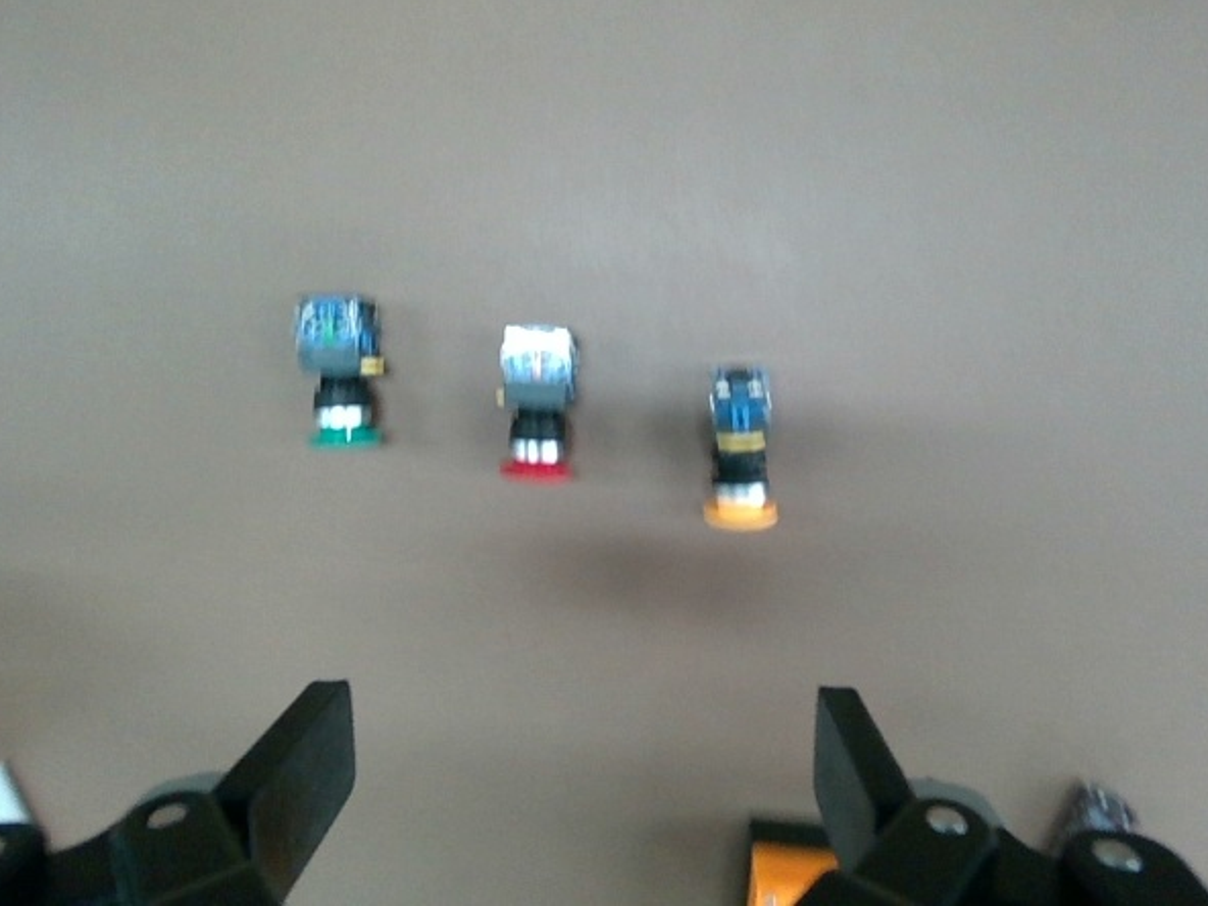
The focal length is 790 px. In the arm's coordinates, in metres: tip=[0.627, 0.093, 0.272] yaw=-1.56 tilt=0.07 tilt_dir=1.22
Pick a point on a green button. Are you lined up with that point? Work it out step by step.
Green button: at (341, 370)
Where the gripper would land: (652, 482)
Offset right in the image ≈ -0.158 m
Offset up in the image ≈ 0.064 m
Image right, in the arm's axes = (cos(yaw), sin(yaw)) = (cos(-1.56), sin(-1.56)) = (0.011, -1.000)
Image up, in the arm's axes = (-sin(yaw), cos(yaw)) = (1.000, 0.011)
Move = offset right * image right + offset up * image up = -0.158 * (0.011, -1.000) + 0.064 * (1.000, 0.011) = (0.062, 0.159) m
Target = tip + move = (0.627, 0.093) + (0.062, 0.159) = (0.689, 0.252) m
Length of the move = sqrt(0.062^2 + 0.159^2) = 0.171 m
Lined up (within 0.02 m)? 0.171 >= 0.02, so no
